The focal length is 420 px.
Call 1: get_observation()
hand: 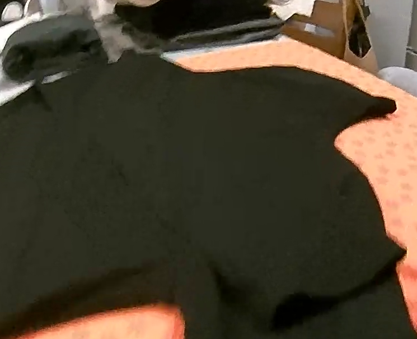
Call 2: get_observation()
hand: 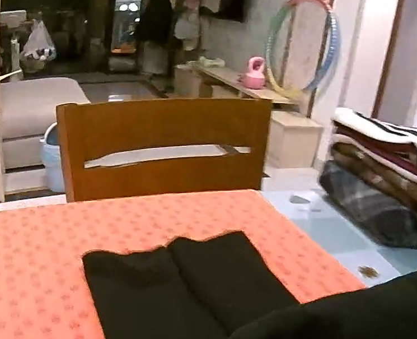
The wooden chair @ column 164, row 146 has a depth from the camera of 0.803 metres.
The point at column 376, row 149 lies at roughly 0.615 metres from the camera.
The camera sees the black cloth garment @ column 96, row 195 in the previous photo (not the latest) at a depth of 0.324 metres.
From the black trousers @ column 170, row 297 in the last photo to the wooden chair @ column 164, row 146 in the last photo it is 0.435 metres.
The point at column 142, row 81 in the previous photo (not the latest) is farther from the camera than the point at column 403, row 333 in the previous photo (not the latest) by 0.324 metres.
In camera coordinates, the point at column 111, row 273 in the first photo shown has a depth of 0.240 metres.
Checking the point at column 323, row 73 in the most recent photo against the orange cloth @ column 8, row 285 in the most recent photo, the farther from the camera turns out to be the point at column 323, row 73 in the most recent photo.
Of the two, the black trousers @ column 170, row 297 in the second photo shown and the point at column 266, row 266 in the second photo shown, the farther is the point at column 266, row 266 in the second photo shown.
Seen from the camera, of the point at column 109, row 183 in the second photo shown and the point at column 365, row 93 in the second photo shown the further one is the point at column 365, row 93 in the second photo shown.
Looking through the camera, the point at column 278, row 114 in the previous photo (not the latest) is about 0.433 metres away.
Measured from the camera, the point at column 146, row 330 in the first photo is 0.213 metres away.
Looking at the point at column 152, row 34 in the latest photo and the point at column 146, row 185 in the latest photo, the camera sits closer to the point at column 146, row 185 in the latest photo.
